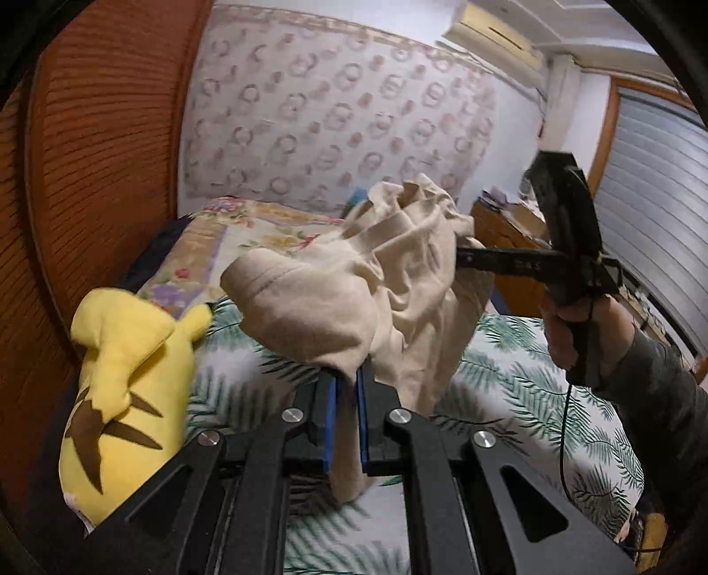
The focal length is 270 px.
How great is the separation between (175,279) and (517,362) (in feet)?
2.463

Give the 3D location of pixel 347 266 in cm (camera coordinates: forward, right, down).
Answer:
(13.6, 0.0, -1.6)

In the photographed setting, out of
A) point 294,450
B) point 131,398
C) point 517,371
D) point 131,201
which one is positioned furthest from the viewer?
point 131,201

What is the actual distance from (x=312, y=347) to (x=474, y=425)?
0.232 meters

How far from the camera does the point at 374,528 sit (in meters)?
0.149

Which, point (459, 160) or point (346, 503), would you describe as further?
point (459, 160)

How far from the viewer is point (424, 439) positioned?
0.064m

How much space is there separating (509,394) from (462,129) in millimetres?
2086

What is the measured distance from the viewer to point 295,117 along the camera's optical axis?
5.090 feet

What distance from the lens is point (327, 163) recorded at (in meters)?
1.790

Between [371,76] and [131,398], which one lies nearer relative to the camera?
[131,398]

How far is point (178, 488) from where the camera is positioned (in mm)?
47

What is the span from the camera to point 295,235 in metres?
1.108

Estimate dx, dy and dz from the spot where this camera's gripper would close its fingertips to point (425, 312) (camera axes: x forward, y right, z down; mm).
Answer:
(36, 50, -26)

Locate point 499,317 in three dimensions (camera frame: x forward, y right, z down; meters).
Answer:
(0.443, 0.278, 0.035)

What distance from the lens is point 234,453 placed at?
63 millimetres

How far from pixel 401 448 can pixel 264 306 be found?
0.280ft

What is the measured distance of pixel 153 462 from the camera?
0.204 metres

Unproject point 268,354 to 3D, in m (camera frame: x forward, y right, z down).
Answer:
(0.262, -0.077, 0.057)

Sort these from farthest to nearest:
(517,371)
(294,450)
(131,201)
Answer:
1. (131,201)
2. (517,371)
3. (294,450)

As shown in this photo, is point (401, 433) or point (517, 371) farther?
point (517, 371)

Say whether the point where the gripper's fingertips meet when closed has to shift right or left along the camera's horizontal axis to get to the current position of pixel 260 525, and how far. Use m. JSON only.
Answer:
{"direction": "left", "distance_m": 0.017}

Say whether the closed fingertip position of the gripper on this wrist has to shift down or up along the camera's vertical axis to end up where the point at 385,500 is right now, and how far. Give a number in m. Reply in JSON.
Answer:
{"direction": "down", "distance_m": 0.123}

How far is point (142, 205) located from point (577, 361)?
109.8 centimetres

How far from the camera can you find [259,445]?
62 millimetres

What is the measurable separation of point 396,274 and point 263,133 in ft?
6.262

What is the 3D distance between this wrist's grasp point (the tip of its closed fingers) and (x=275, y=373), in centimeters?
13.8
